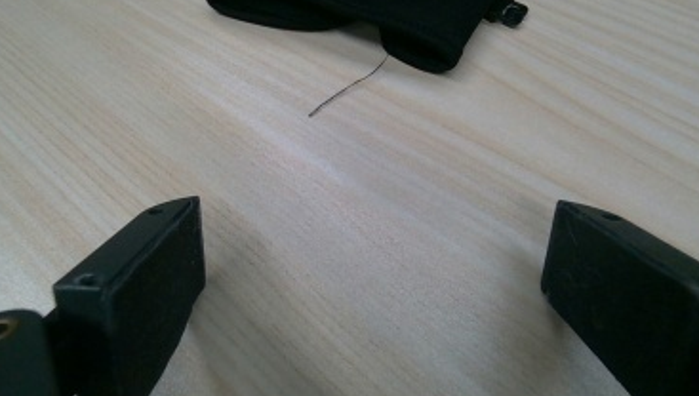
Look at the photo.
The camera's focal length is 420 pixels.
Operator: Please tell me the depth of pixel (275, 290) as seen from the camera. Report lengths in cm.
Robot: About 10.1 centimetres
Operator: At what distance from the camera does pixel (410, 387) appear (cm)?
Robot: About 9.2 centimetres
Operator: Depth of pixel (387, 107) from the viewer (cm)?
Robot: About 12.8 centimetres
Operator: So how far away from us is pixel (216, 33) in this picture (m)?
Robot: About 0.141 metres
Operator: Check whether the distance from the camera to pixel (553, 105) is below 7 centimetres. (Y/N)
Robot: N
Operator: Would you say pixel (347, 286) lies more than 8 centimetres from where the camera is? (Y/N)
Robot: Y
